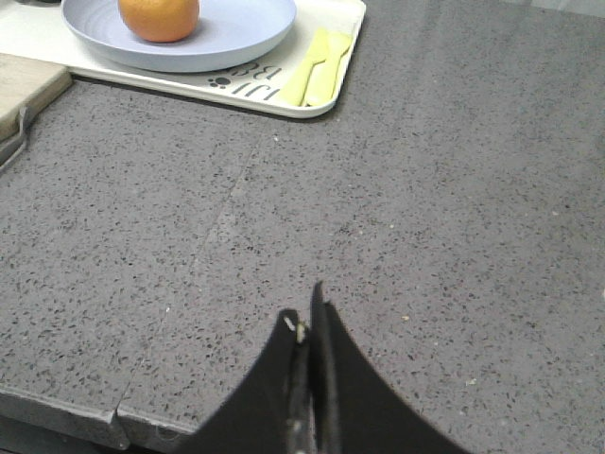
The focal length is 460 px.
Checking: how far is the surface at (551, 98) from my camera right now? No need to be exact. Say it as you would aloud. Eighteen inches
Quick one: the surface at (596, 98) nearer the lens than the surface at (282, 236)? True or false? False
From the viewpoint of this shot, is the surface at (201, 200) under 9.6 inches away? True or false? False
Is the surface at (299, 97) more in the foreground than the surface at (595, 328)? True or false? False
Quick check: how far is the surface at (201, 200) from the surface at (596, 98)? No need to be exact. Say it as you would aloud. Sixteen inches
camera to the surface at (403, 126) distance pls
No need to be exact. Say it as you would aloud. Sixteen inches
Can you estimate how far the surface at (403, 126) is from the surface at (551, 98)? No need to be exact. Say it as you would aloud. Seven inches
